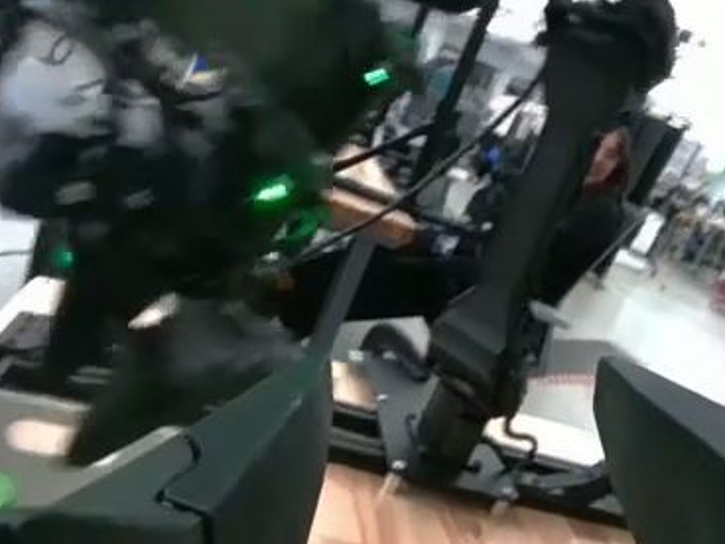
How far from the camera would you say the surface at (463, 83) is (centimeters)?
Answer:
I'd say 154.8 cm.
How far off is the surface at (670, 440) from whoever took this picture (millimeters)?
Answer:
I'd say 78 mm.
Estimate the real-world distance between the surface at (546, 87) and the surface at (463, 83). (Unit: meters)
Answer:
I get 1.140 m.
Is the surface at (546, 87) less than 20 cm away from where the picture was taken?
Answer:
no
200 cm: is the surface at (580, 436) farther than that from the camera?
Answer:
no
